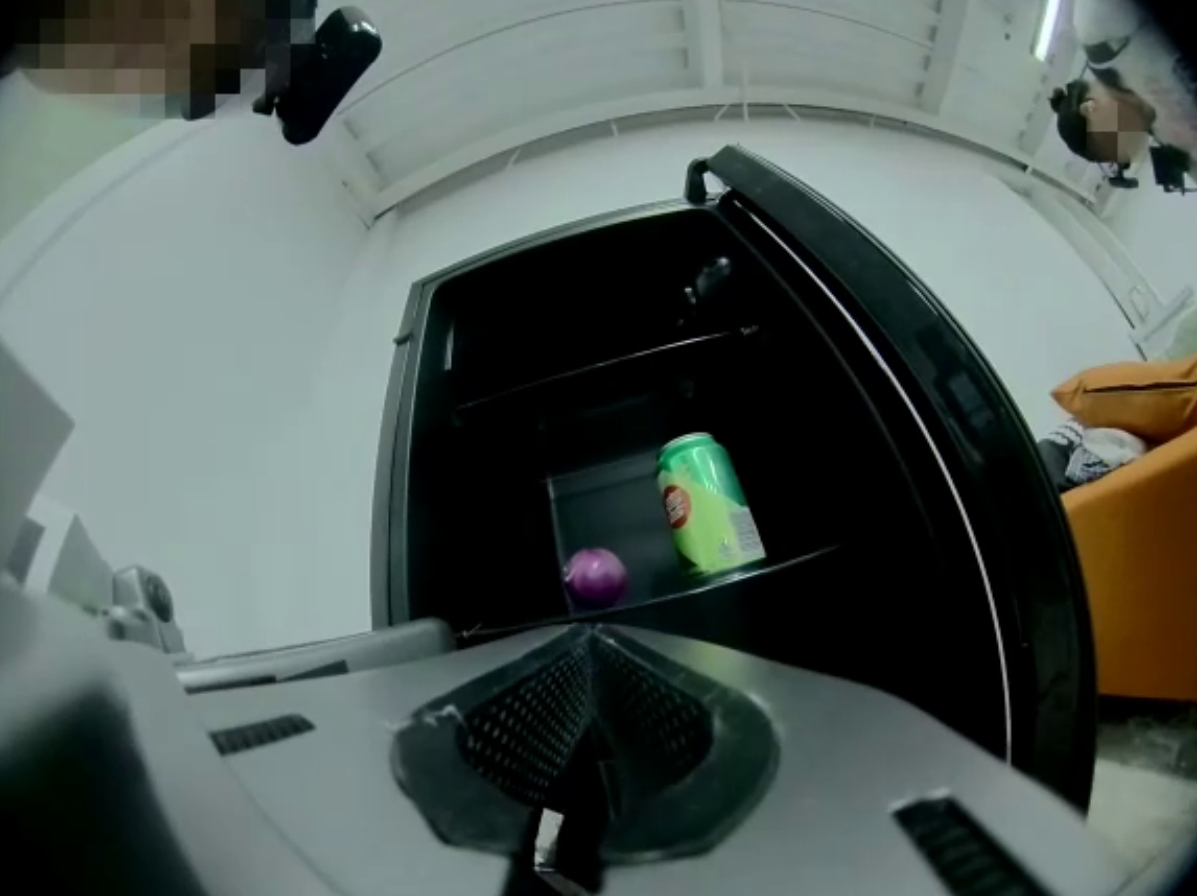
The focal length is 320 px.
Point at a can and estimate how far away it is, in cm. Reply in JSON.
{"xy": [717, 537], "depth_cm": 21.2}
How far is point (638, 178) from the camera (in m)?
0.972
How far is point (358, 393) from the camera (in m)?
0.836
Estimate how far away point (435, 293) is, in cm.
29.9
